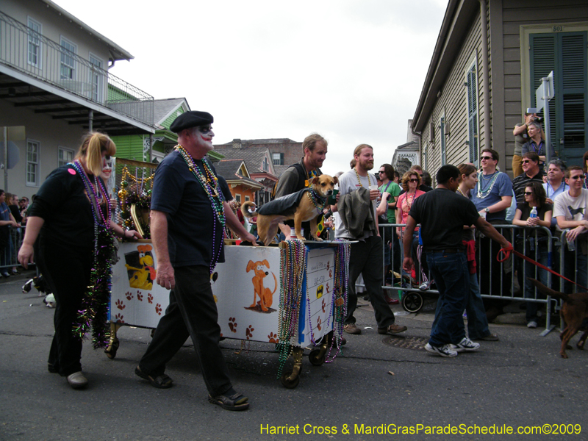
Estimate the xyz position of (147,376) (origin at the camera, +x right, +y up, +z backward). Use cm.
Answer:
(-117, -124, -336)

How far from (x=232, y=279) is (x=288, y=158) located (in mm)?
66794

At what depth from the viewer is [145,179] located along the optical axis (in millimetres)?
4457

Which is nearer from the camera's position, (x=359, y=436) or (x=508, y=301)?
(x=359, y=436)

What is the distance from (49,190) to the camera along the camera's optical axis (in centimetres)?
329

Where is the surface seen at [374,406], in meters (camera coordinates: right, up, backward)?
(0.58, -1.34, -3.05)

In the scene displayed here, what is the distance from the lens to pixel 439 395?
3277mm

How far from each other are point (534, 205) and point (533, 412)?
3.43 meters

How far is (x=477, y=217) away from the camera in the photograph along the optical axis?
13.9 feet

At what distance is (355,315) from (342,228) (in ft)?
5.18

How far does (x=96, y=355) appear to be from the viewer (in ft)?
13.9

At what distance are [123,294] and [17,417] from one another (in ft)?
4.46

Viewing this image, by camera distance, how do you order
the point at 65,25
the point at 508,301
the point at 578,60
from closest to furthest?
the point at 508,301, the point at 578,60, the point at 65,25

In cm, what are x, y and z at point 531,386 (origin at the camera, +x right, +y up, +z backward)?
(194, -136, -346)

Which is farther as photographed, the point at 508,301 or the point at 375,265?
the point at 508,301

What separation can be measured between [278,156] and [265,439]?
225 ft

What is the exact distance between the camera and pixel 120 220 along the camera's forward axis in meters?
4.23

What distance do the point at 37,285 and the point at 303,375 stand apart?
14.2 ft

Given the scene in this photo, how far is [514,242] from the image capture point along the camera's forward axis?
5699 millimetres

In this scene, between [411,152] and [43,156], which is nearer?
[43,156]

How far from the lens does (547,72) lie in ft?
26.3

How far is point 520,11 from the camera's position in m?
8.22

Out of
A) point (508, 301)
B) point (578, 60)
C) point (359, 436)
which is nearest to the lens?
point (359, 436)
